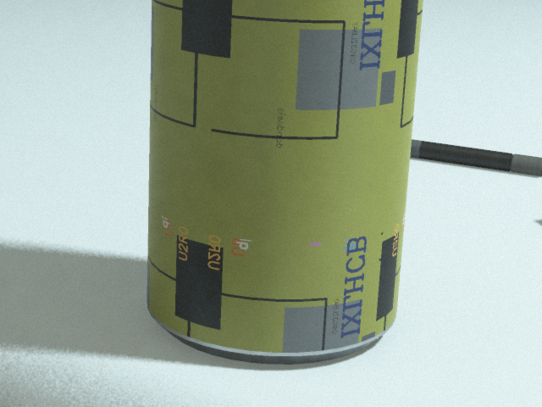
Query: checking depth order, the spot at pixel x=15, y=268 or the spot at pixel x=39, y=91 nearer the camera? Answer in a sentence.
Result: In the depth comparison of the spot at pixel x=15, y=268 and the spot at pixel x=39, y=91, the closer one is the spot at pixel x=15, y=268.
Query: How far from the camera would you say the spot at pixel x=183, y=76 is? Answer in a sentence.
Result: The spot at pixel x=183, y=76 appears at a camera distance of 266 mm.
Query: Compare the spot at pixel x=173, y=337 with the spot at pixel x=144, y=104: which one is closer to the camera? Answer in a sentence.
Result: The spot at pixel x=173, y=337 and the spot at pixel x=144, y=104 differ in depth, and the closer of them is the spot at pixel x=173, y=337.
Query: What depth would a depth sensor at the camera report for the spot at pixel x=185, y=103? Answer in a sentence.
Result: Along the camera's viewing axis, the spot at pixel x=185, y=103 is 267 mm out.
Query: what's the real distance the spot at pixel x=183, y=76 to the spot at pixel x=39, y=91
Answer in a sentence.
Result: Measured point to point, the spot at pixel x=183, y=76 and the spot at pixel x=39, y=91 are 314 mm apart.
